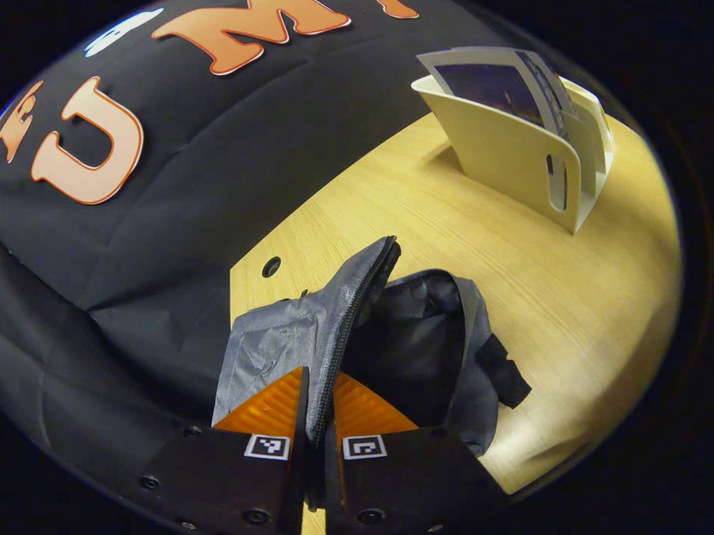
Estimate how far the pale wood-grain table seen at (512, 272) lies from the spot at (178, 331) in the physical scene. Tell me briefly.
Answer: Estimated: 892 mm.
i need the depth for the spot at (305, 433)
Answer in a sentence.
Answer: It's about 71 mm away.
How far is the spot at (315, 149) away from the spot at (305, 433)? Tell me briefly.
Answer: 595 mm
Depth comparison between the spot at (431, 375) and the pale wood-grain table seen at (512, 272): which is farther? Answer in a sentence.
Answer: The pale wood-grain table seen at (512, 272) is the more distant one.
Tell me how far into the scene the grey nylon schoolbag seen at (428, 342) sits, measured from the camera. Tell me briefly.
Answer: 232 mm from the camera.
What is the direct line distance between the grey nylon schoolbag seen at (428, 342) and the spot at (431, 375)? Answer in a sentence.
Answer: The distance is about 40 mm.
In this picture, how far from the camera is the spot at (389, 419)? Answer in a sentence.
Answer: The depth is 83 mm.
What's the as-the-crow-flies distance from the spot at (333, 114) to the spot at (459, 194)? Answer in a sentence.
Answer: That's roughly 359 mm.
